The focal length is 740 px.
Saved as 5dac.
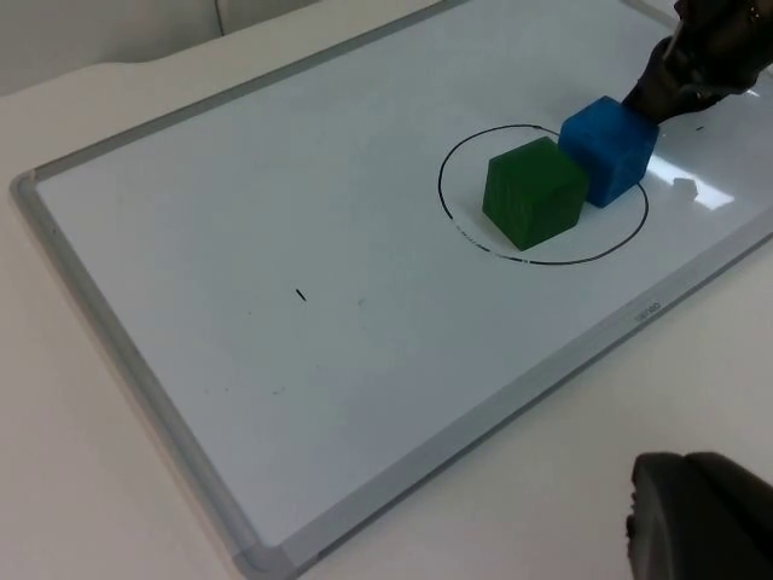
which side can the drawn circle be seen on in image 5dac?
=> right
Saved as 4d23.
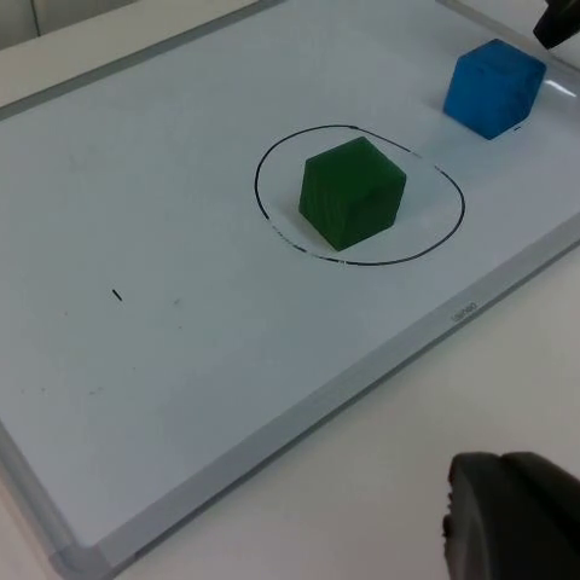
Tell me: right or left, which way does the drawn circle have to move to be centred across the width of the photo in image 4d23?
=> left
